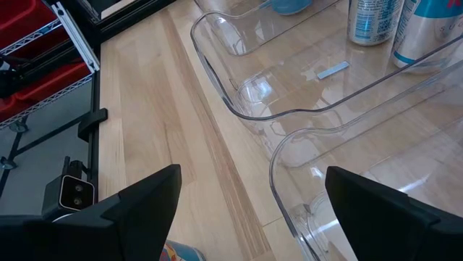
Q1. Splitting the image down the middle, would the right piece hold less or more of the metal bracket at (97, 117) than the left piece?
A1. Less

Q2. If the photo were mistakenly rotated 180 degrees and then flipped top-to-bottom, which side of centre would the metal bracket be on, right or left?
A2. Right

